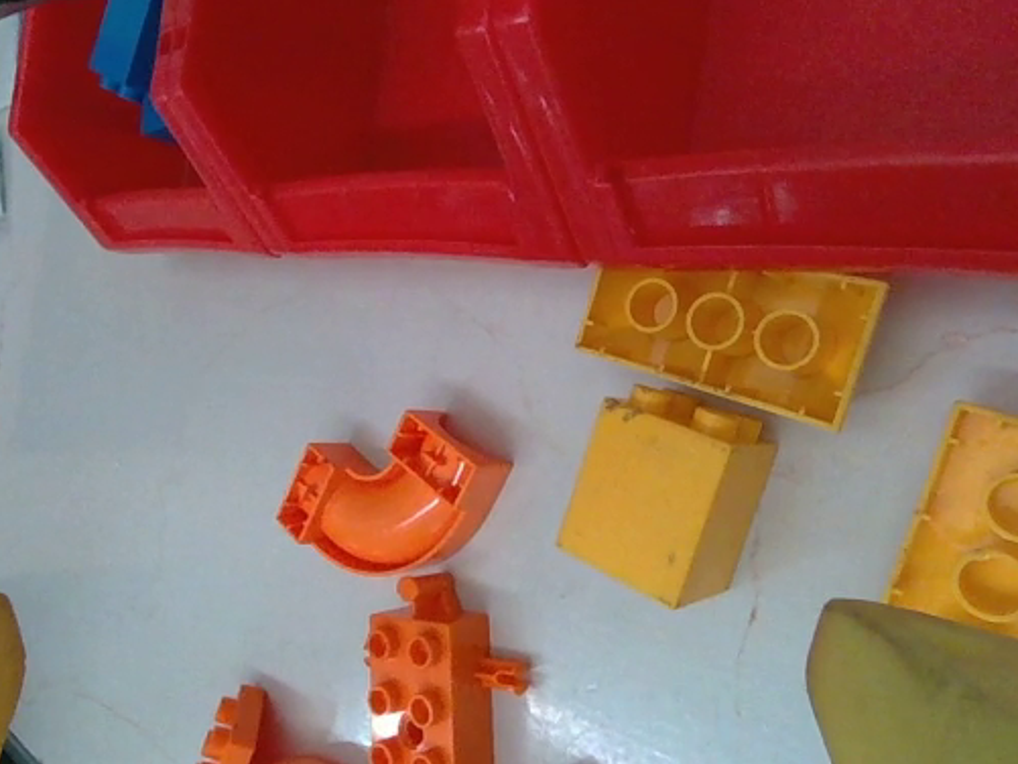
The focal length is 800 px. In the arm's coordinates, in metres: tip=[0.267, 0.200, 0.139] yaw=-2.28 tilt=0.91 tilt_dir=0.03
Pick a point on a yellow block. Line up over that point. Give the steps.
Yellow block: pixel (663, 496)
Going straight down, the gripper lands at: (764, 555)
Error right in the picture ≈ -0.010 m
Error up in the picture ≈ 0.014 m
Picture right, in the arm's axes = (cos(yaw), sin(yaw)) = (cos(-2.28), sin(-2.28)) = (-0.651, -0.759)
Picture up, in the arm's axes = (-sin(yaw), cos(yaw)) = (0.759, -0.651)
Move = error right × picture right + error up × picture up = -0.010 × (-0.651, -0.759) + 0.014 × (0.759, -0.651) = (0.017, -0.002) m
Goal = tip + move = (0.267, 0.200) + (0.017, -0.002) = (0.284, 0.198) m
Length of the move = √(0.017² + (-0.002)²) = 0.017 m
Lined up before moving (within 0.02 m)? 0.017 < 0.02, so yes
